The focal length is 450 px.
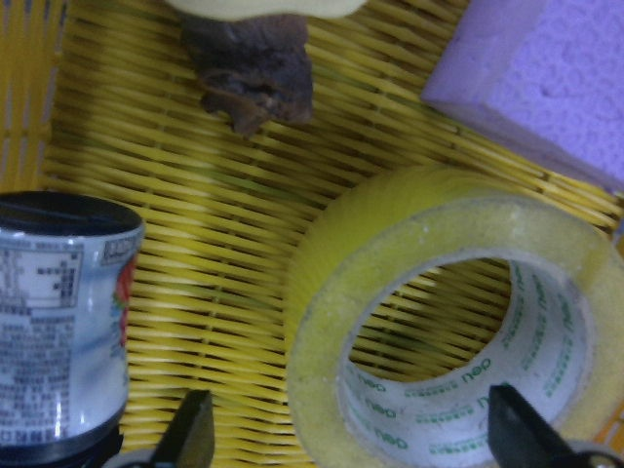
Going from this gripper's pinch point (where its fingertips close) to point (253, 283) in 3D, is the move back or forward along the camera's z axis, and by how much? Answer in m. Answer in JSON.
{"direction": "forward", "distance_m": 0.020}

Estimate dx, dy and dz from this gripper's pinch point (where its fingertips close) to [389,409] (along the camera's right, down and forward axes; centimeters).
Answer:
(1.7, 0.9, 1.2)

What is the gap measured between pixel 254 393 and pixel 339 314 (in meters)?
0.087

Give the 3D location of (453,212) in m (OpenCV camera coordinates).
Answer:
(0.037, -0.006, 0.119)

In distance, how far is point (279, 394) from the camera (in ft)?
0.633

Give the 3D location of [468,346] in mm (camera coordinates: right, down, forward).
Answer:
(67, 49, 196)

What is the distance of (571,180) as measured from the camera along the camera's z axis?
0.179 meters

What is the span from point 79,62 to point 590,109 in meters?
0.149

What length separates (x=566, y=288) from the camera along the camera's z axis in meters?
0.134

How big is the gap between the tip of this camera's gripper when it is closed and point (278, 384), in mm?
42

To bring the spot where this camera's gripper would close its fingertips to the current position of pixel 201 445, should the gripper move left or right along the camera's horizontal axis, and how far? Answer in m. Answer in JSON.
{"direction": "left", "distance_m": 0.044}

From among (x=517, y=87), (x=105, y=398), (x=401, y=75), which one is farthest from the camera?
(x=401, y=75)

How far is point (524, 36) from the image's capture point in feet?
0.329

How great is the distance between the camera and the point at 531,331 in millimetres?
170

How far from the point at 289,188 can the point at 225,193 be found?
0.076 feet

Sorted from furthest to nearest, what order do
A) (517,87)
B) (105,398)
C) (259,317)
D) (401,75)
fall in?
(259,317)
(401,75)
(105,398)
(517,87)

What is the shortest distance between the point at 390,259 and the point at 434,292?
0.073 metres

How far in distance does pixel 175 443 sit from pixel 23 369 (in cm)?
4.6

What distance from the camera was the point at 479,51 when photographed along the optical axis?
12.3cm

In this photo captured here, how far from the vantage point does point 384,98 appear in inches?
6.33

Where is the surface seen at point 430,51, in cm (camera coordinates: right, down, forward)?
(4.0, -6.3, 15.7)

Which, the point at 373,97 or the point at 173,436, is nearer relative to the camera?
the point at 173,436

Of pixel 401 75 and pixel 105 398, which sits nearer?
pixel 105 398

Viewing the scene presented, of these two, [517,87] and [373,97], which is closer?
[517,87]

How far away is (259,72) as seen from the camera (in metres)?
0.125

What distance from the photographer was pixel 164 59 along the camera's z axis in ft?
0.489

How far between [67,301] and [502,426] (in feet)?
0.420
